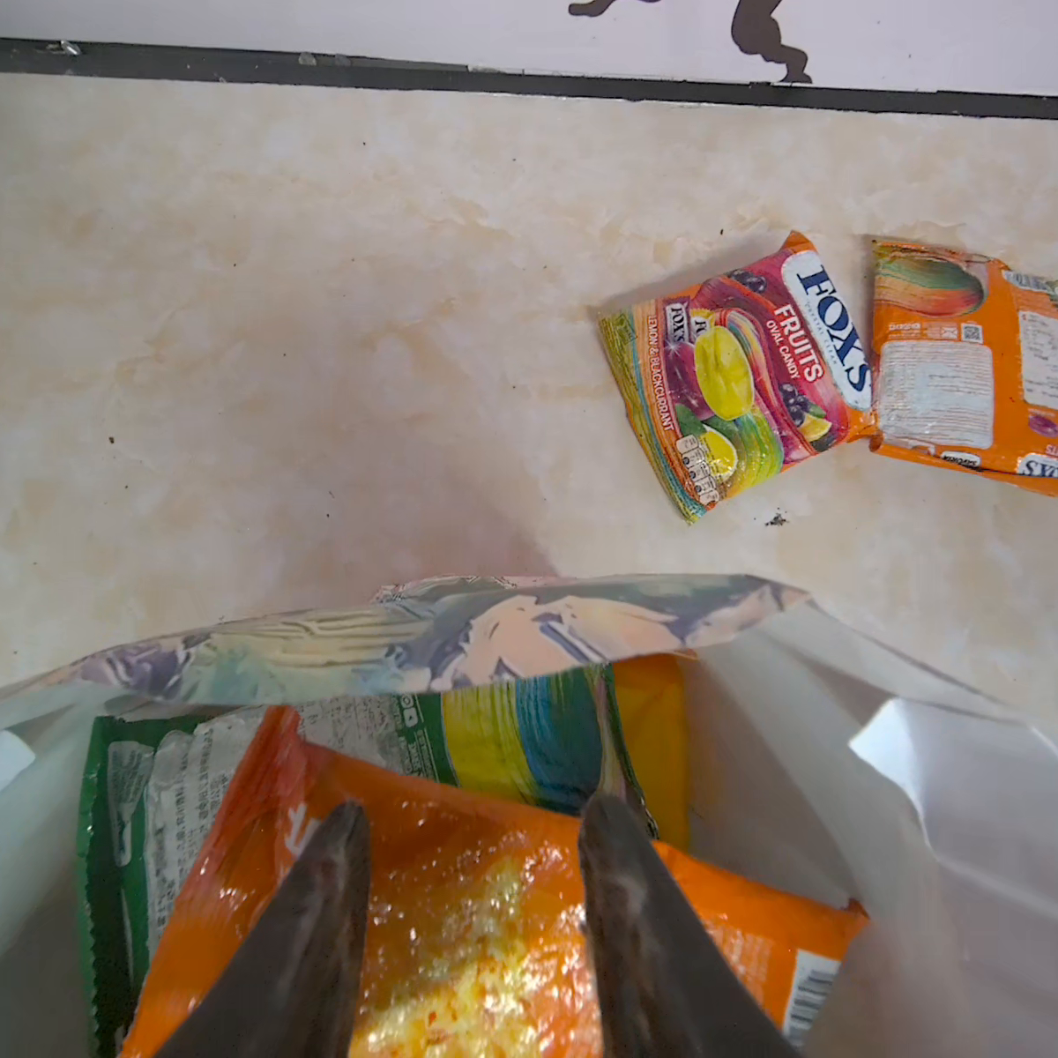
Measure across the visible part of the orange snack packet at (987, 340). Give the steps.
True size ≈ 14.1 cm
Edge pixels: (986, 475), (989, 257)
Size in pixels = √((989 - 986)² + (475 - 257)²) = 218 px
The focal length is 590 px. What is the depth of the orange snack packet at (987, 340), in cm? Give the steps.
Distance = focal length × true size / size in pixels = 590 × 14.1 / 218 = 38.2 cm
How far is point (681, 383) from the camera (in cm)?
35.0
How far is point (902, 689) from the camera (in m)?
0.106
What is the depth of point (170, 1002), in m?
0.108
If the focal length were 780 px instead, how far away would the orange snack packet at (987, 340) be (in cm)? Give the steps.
Distance = focal length × true size / size in pixels = 780 × 14.1 / 218 = 50.4 cm
